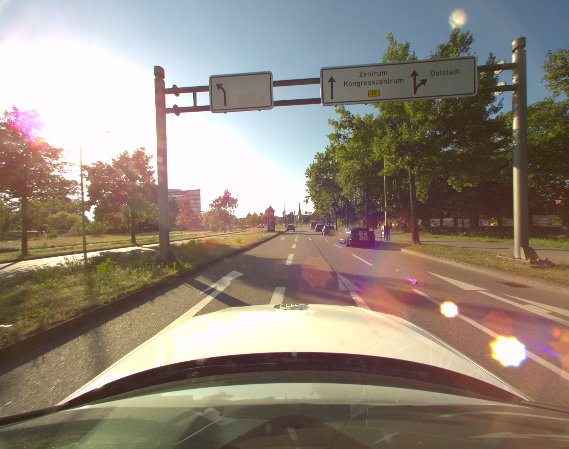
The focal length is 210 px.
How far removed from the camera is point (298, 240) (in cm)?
2087

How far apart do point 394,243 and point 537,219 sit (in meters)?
9.75

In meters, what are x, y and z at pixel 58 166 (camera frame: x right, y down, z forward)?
(-15.78, -3.83, 14.59)

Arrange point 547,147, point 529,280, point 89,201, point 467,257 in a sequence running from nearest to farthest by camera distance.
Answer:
point 529,280
point 467,257
point 547,147
point 89,201

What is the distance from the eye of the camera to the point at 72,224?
237ft

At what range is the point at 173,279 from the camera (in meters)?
5.75

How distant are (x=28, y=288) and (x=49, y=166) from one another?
1474 centimetres

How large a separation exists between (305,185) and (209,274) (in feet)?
92.4

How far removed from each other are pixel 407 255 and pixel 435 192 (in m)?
15.3

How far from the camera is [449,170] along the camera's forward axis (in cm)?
1200

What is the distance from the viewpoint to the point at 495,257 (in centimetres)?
768

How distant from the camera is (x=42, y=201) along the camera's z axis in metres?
15.7

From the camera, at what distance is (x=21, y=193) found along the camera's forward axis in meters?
14.1

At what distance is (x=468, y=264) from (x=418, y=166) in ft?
24.7

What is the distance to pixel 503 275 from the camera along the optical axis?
5928 millimetres

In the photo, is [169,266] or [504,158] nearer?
[169,266]

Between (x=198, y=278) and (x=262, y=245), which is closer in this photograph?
(x=198, y=278)

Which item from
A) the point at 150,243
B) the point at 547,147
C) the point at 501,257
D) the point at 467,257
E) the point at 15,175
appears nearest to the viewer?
the point at 501,257

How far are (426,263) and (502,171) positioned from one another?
39.9ft

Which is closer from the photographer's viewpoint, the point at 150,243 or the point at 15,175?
the point at 15,175

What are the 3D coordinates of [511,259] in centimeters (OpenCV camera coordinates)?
(749, 122, 715)

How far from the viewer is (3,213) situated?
206 feet

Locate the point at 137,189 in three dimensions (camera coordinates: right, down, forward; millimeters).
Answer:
(-16419, -3644, 23171)
